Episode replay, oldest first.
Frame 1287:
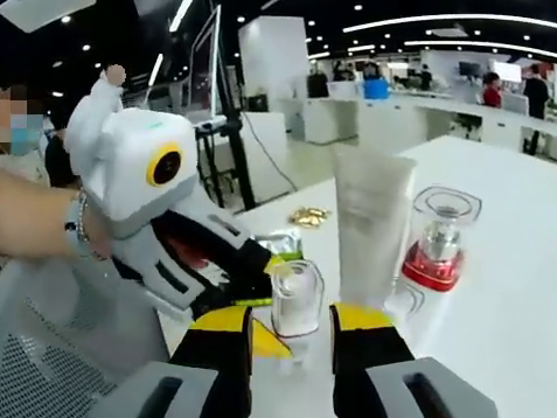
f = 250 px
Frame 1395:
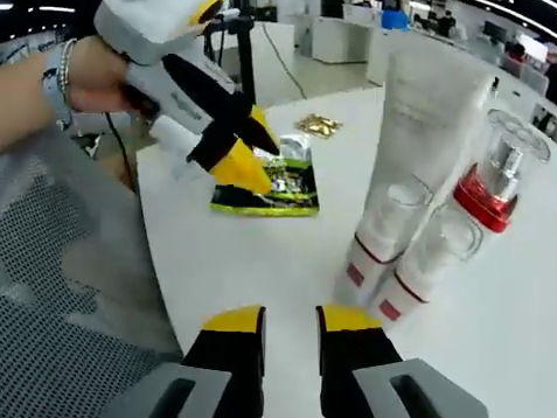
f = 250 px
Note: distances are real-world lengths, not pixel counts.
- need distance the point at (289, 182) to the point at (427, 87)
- About 20.7 cm.
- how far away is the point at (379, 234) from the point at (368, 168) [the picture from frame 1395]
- About 21.5 cm, straight-line.
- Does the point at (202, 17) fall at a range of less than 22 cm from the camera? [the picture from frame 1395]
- yes
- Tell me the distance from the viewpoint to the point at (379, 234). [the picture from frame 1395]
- It's 12.1 cm away.
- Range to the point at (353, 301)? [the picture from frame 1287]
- 18.2 cm, roughly.
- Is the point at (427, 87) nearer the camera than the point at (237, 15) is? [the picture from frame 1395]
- yes
